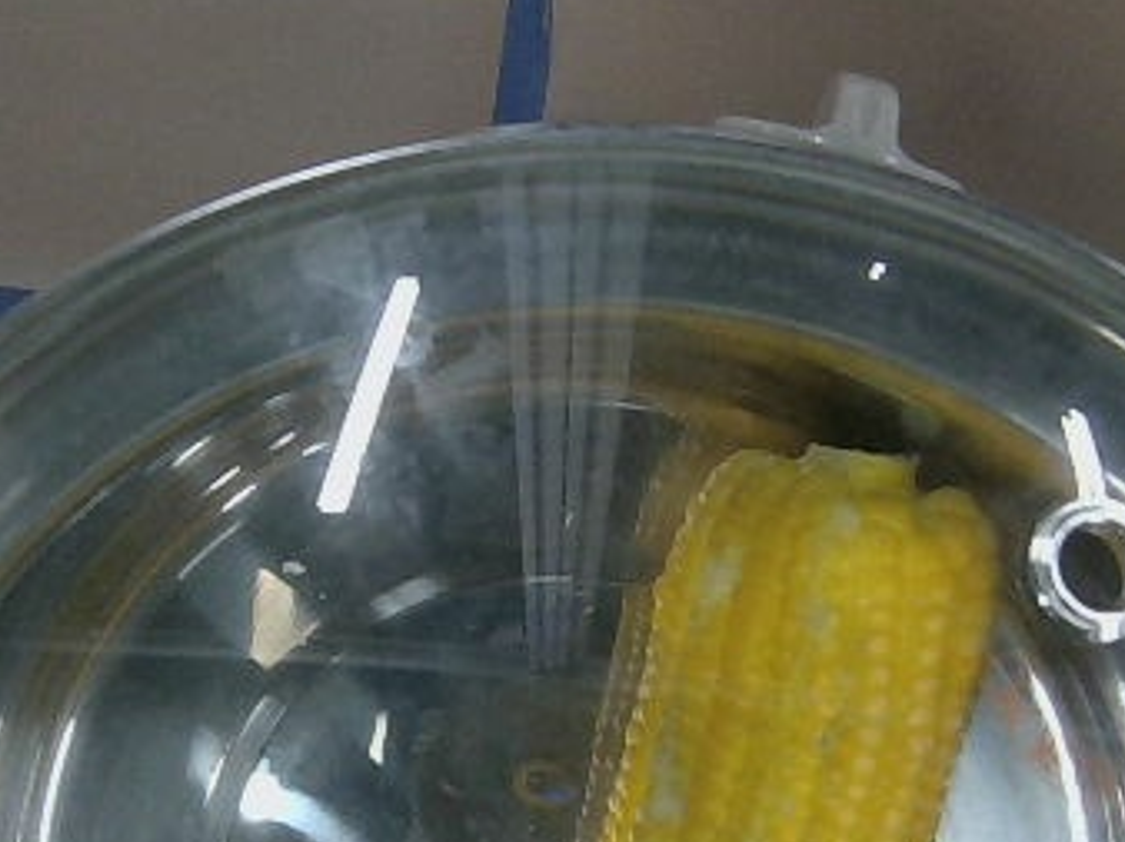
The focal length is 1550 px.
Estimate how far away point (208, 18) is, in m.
0.303
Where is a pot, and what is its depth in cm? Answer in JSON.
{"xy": [138, 733], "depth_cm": 25.6}
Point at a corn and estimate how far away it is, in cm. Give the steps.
Position in the image: (803, 663)
Endpoints: (632, 684), (949, 774)
Size in the image = √((949 - 632)² + (774 - 684)²) = 330 px
Real size ≈ 4.9 cm
Depth = focal length · real size / size in the image = 1550 · 4.9 / 330 = 23.0 cm
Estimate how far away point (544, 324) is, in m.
0.211
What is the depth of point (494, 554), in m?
0.258
